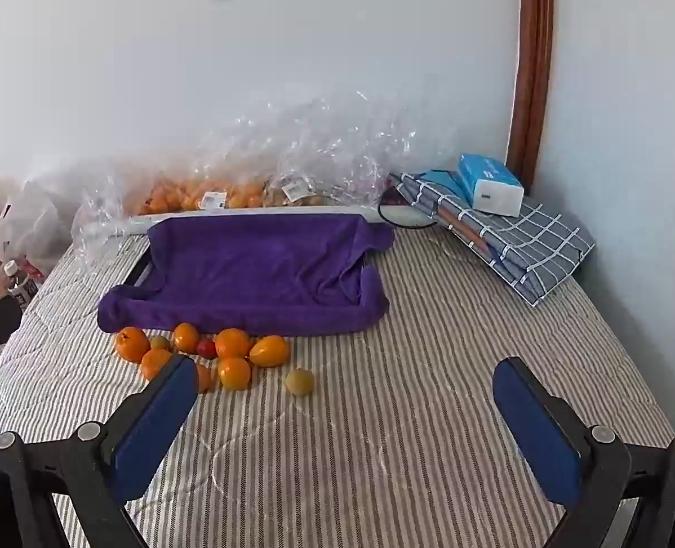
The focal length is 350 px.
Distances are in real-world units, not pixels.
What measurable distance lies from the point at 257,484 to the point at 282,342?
15.1 centimetres

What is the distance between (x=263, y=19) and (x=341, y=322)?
54.8cm

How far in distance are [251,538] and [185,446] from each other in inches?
4.36

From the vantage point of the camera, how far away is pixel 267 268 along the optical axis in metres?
0.477

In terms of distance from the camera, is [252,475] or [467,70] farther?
[467,70]

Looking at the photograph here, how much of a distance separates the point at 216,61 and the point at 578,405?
2.549 ft

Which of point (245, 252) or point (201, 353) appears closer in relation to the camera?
point (201, 353)

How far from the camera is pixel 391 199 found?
599 millimetres

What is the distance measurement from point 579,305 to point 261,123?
63.2 centimetres

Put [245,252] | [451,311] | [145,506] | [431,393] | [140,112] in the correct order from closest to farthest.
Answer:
[145,506]
[431,393]
[451,311]
[245,252]
[140,112]

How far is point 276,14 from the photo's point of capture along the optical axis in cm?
49.8

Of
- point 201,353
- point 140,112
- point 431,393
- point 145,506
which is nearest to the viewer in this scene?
point 145,506

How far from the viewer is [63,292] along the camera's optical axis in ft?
1.474

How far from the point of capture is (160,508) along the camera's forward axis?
22.9 centimetres

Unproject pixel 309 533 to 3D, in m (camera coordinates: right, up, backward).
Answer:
(-0.024, -0.213, -0.226)

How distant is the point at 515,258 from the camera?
419mm

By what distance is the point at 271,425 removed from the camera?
12.01 inches

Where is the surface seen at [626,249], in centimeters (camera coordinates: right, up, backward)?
(46.8, 3.3, -41.9)

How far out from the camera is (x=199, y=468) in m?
0.266

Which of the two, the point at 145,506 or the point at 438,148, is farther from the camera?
the point at 438,148

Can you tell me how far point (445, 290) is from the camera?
1.466ft

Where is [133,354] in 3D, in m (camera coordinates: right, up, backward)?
(-0.234, -0.094, -0.341)

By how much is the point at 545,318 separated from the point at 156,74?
79.0cm
